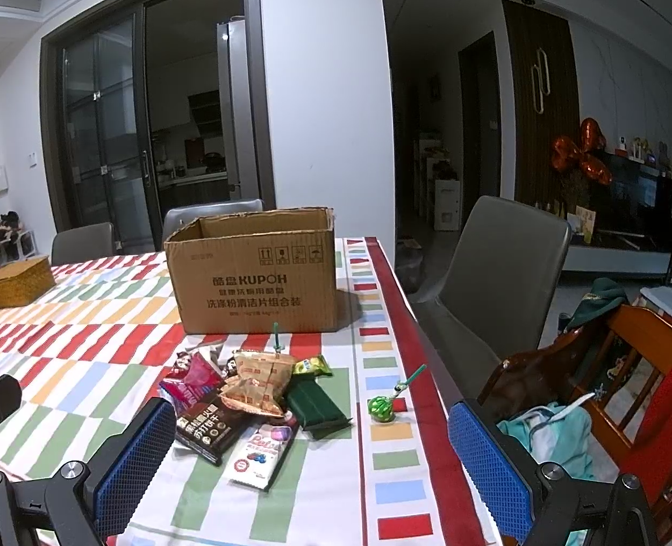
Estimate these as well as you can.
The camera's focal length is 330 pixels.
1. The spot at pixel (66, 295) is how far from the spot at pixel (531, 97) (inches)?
113.7 inches
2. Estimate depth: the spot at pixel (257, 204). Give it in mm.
1007 millimeters
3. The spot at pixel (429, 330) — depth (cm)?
88.4 centimeters
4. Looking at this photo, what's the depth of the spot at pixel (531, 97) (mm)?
1936 millimeters
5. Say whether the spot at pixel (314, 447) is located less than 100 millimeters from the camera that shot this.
no
